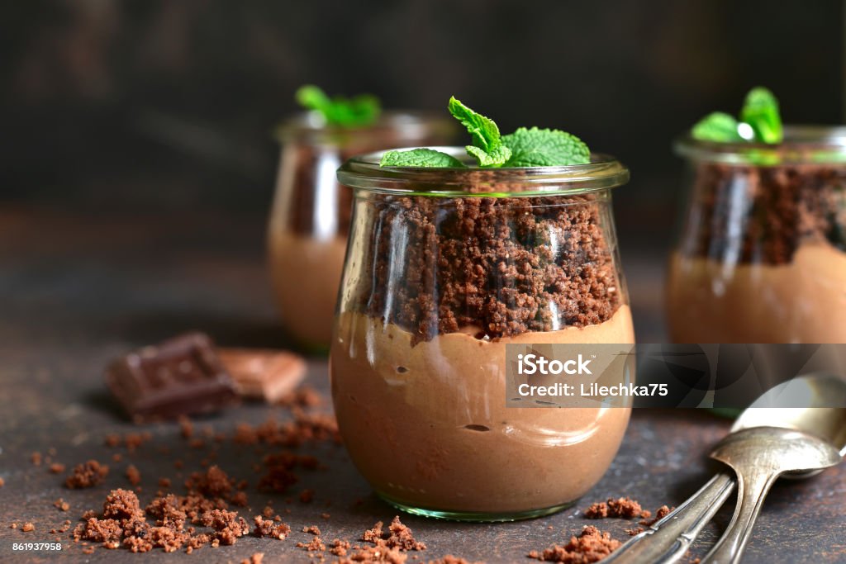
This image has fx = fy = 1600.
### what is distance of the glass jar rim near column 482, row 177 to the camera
The camera is 359 mm from the glass jar rim near column 482, row 177.

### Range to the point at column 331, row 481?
411 mm, roughly.

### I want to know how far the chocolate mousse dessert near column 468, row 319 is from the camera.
Roughly 362 mm from the viewpoint.

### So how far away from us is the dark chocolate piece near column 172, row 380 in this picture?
Around 485 mm.

